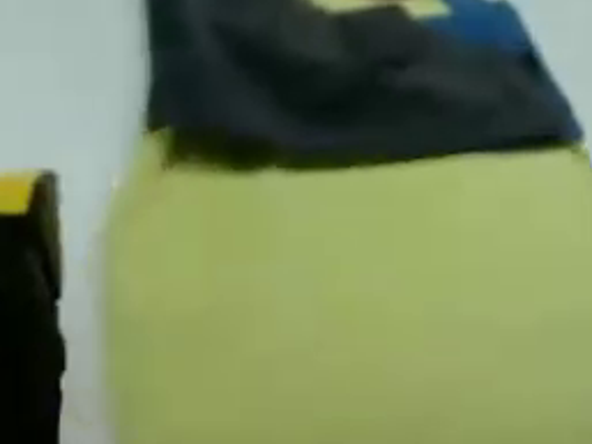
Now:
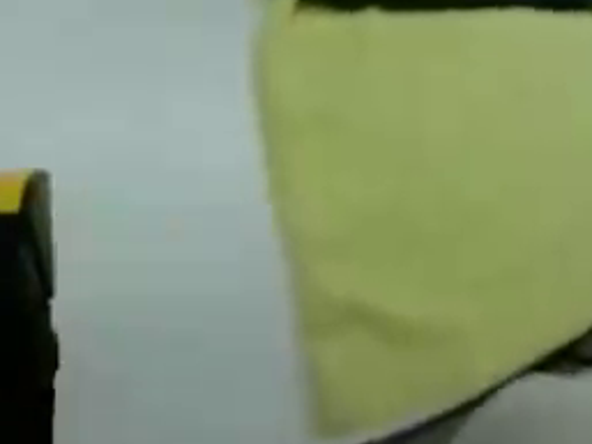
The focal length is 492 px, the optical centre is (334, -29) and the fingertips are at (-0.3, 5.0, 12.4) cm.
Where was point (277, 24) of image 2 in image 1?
[137, 184]
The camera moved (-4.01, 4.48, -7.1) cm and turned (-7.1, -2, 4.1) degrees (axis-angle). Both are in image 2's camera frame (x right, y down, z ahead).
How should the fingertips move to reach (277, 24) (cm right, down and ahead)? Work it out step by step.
Match in image 1: (137, 184)
Lens distortion: too large to triangulate
Estimated depth ≈ 26.8 cm
Right of the camera = (x − centre x) × depth / focal length = (277 − 334) × 26.8 / 492 = -3.1 cm
Down from the camera = (y − centre y) × depth / focal length = (24 − (-29)) × 26.8 / 492 = 2.9 cm
Offset = (right, down, depth) − fingertips = (-3.1, 2.9, 26.8) − (-0.3, 5.0, 12.4) = (-2.8, -2.1, 14.4) cm
Is that point where the fingertips would close? no
